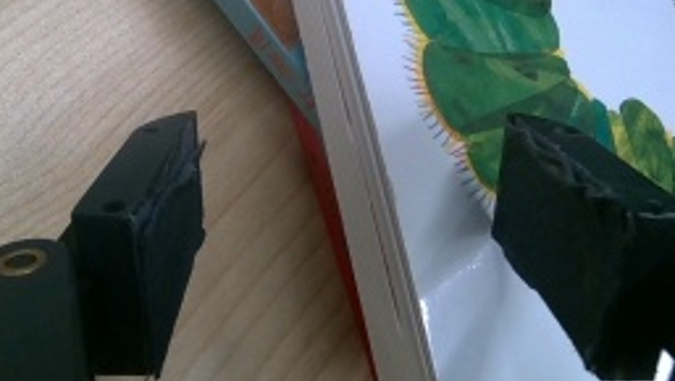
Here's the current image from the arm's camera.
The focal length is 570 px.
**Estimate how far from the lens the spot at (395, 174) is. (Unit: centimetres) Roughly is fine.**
It's about 9cm away.

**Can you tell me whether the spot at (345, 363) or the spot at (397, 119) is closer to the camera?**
Pretty sure it's the spot at (397, 119).

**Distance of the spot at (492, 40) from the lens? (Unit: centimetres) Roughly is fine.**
It's about 12cm away.

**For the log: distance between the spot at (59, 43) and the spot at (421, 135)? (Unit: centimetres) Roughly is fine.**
Looks like 8cm.

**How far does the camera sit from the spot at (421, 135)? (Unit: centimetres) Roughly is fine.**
About 9cm from the camera.

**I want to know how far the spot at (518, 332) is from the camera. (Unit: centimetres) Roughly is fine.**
Looks like 10cm.

